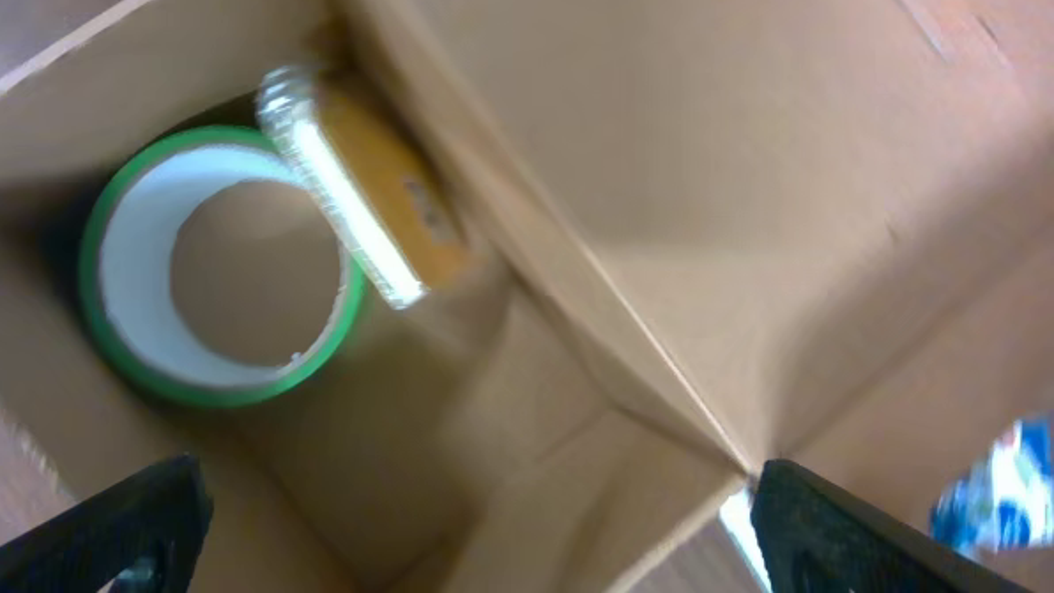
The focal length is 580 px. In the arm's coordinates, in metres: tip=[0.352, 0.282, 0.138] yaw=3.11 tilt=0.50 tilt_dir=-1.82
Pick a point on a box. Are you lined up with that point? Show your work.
Box: at (729, 133)
Where the gripper would land: (442, 374)
Gap right in the image: about 0.071 m
Gap up in the image: about 0.075 m
Image right, in the arm's axes = (cos(yaw), sin(yaw)) = (cos(3.11), sin(3.11)) = (-1.000, 0.032)
Image up, in the arm's axes = (-sin(yaw), cos(yaw)) = (-0.032, -1.000)
Move = gap right * image right + gap up * image up = 0.071 * (-1.000, 0.032) + 0.075 * (-0.032, -1.000) = (-0.073, -0.073) m
Goal = tip + move = (0.352, 0.282) + (-0.073, -0.073) = (0.279, 0.209) m
Length of the move = sqrt((-0.073)^2 + (-0.073)^2) = 0.103 m
Lined up (within 0.02 m)? 0.103 >= 0.02, so no
